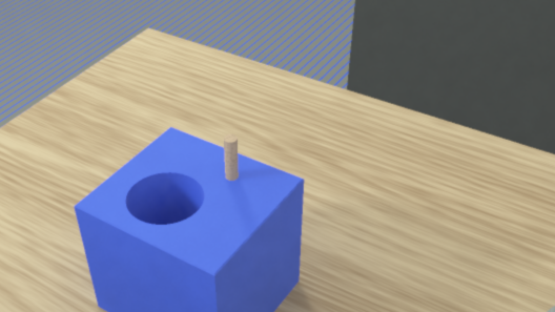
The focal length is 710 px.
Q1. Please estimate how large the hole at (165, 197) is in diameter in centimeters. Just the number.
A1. 2.8

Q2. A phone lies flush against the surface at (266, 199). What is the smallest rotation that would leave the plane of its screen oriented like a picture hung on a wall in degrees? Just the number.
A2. 90

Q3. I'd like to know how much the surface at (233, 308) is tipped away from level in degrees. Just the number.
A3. 90

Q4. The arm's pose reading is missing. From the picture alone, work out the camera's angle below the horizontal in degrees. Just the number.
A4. 38

